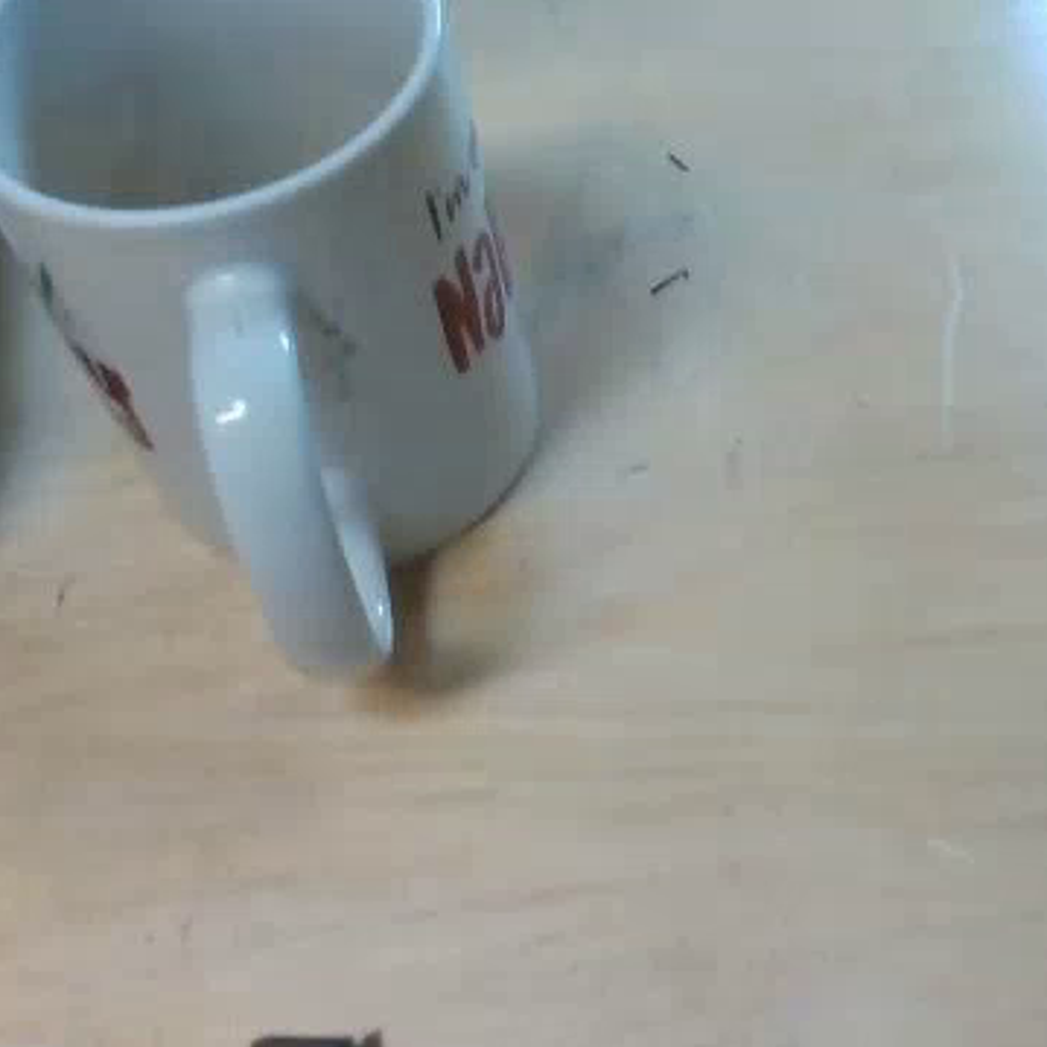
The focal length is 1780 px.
The way the handle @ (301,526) must go, vertically in the frame, to land at the white mug is up.
Centring the handle horizontally in the photo means moving it to the right.
For the white mug to be centred across the width of the image, it must move to the right.
